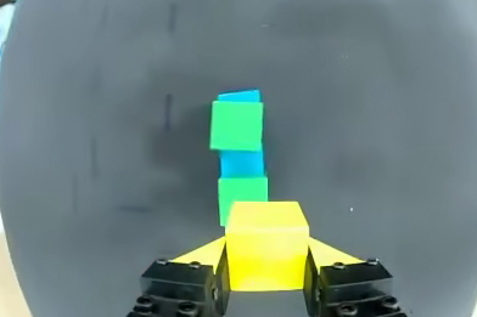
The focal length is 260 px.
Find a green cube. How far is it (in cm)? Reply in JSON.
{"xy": [236, 120], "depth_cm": 15.2}
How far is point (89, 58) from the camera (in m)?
0.21
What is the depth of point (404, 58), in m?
0.21
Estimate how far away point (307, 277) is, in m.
0.10
